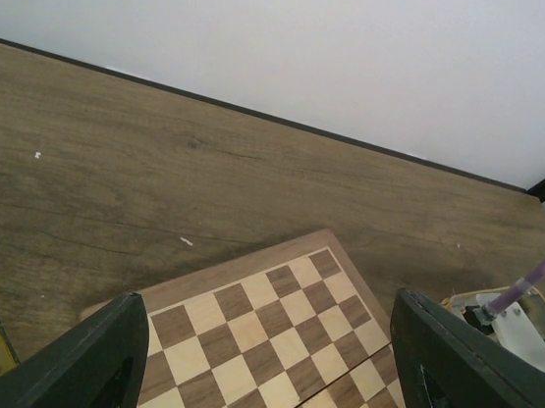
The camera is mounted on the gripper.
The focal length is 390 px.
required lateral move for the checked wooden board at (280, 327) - right
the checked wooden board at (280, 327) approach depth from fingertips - 0.20 m
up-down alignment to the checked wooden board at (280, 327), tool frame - down 0.21 m
